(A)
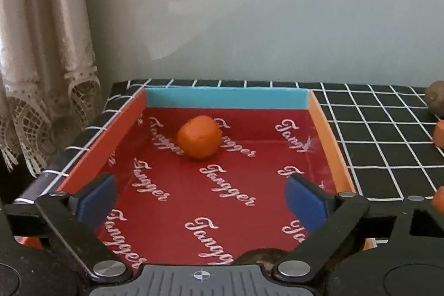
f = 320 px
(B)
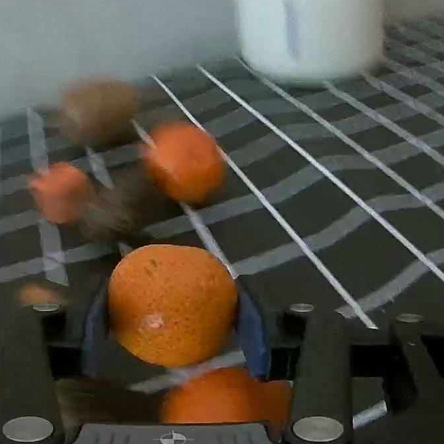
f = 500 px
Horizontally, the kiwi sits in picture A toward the right.
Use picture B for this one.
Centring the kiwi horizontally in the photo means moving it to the right.
